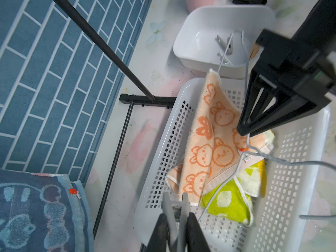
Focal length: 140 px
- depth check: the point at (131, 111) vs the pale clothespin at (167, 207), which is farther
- the point at (131, 111)
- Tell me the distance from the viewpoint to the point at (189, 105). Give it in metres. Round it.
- 0.32 m
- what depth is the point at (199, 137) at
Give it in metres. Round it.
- 0.30 m
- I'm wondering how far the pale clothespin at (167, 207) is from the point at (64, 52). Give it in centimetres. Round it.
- 53 cm
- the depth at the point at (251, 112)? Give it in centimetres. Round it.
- 18 cm
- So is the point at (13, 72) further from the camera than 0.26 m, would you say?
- yes
